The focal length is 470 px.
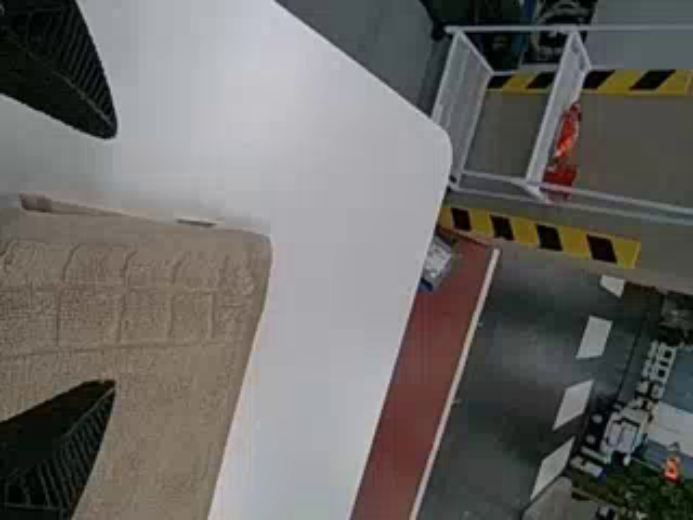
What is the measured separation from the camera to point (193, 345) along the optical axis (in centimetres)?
28.6

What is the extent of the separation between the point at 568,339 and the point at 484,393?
225.5 cm

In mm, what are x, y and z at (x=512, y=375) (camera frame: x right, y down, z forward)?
(1336, 943, 3953)

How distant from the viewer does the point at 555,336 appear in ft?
15.654

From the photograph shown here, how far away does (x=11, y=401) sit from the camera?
0.208 m

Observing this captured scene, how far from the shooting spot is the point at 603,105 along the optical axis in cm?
189.8

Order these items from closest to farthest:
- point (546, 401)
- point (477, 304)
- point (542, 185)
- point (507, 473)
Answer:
point (542, 185) < point (477, 304) < point (507, 473) < point (546, 401)

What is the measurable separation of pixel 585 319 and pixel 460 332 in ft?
11.767

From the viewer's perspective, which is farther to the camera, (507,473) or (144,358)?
(507,473)

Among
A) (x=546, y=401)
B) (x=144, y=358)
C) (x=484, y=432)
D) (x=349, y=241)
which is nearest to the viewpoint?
(x=144, y=358)

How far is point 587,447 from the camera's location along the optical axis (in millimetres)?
8328

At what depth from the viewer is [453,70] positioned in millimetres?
1883

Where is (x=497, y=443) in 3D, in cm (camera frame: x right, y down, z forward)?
(125.7, 154.4, 407.8)

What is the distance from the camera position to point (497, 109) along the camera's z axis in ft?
6.967

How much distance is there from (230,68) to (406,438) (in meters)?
2.664

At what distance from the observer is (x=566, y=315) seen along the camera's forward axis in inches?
192.91

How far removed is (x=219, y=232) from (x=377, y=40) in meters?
1.525

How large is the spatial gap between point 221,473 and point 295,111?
26.2 centimetres

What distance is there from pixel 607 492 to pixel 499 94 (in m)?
7.532

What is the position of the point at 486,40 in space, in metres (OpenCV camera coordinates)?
(0.613, -0.977, 2.130)

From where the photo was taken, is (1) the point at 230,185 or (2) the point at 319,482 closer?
(1) the point at 230,185

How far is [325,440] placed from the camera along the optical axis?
0.430 m

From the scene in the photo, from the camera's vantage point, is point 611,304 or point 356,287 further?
point 611,304
